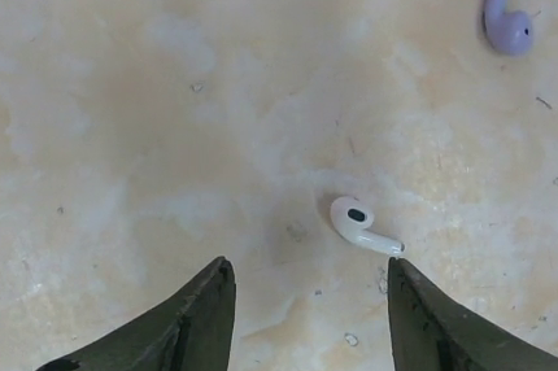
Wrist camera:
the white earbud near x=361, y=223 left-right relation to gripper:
Right
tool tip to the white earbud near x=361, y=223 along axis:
0.035 metres
